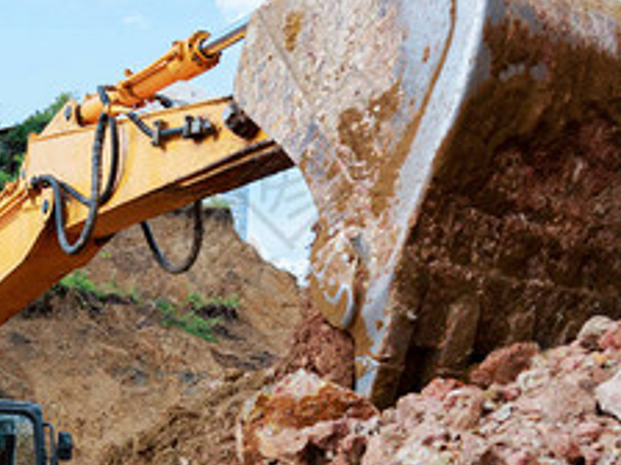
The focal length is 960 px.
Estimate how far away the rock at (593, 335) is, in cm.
313.7
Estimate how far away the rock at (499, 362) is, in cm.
317.8
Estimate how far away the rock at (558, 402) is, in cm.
274.2
